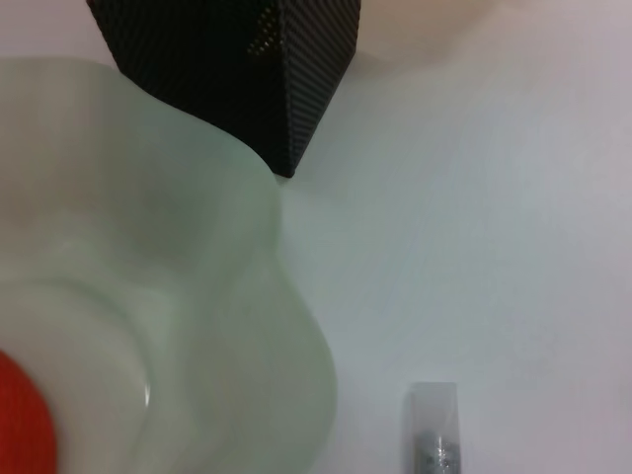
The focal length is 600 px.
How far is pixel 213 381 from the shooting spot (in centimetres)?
21.2

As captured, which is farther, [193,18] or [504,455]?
[504,455]

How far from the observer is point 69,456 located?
0.211m

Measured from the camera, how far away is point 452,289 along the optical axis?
233mm

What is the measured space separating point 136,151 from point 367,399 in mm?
121

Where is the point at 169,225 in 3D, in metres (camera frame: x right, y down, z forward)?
(-0.052, -0.005, 0.221)

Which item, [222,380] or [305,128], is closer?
[222,380]

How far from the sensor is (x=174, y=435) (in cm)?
21.2

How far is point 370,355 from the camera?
0.735ft

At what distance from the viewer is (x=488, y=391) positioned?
21.9cm

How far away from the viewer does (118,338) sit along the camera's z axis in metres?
0.225

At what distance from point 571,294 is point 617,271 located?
21mm

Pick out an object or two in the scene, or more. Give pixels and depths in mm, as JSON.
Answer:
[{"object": "pen holder", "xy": [247, 70], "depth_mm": 187}]

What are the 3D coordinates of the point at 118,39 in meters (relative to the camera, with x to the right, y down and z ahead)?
(-0.064, -0.067, 0.203)

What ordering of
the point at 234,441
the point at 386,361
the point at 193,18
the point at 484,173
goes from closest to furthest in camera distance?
the point at 193,18
the point at 234,441
the point at 386,361
the point at 484,173

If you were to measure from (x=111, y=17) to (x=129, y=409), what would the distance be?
0.438 ft

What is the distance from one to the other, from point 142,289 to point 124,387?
0.036m

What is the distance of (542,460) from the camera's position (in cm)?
21.0
